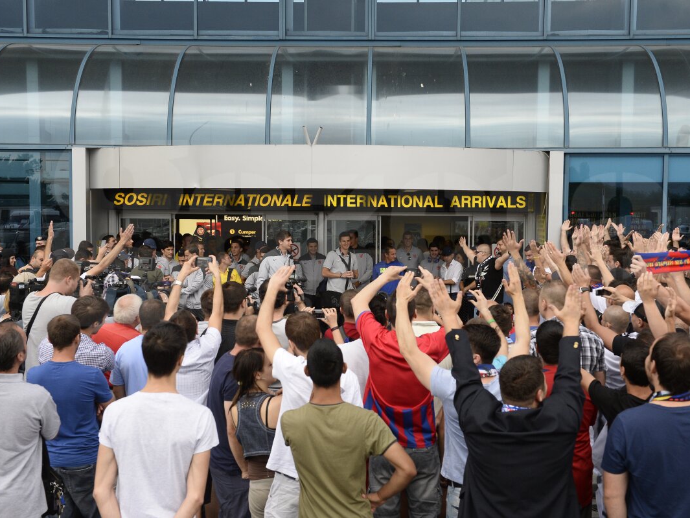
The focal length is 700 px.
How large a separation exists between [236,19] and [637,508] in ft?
45.2

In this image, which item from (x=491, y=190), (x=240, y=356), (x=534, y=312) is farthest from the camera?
(x=491, y=190)

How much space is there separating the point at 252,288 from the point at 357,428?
689 cm

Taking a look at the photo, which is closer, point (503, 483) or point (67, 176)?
point (503, 483)

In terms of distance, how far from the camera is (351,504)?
11.1 feet

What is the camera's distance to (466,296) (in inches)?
382

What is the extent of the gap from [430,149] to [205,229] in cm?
419

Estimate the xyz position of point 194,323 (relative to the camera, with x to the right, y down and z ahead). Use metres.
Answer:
(-1.03, 0.44, 4.84)

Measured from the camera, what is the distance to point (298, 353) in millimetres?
4293

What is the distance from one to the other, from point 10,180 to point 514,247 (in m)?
9.63

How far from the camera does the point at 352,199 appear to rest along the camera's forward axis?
1204cm

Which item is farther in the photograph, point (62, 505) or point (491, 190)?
point (491, 190)

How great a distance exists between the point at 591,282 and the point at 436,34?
29.8 feet

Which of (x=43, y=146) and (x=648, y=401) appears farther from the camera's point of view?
(x=43, y=146)

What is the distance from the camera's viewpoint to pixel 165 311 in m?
5.49

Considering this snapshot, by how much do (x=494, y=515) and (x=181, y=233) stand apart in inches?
403

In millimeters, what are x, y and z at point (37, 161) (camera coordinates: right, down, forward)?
(-5403, -1722, 12501)

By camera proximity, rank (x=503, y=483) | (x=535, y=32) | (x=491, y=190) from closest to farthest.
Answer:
(x=503, y=483) → (x=491, y=190) → (x=535, y=32)

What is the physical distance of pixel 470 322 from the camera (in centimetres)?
433

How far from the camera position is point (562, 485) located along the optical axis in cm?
310

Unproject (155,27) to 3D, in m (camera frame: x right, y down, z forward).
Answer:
(-3.99, -4.88, 14.94)

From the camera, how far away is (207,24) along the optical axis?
15.0m

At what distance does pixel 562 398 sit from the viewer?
10.2 ft
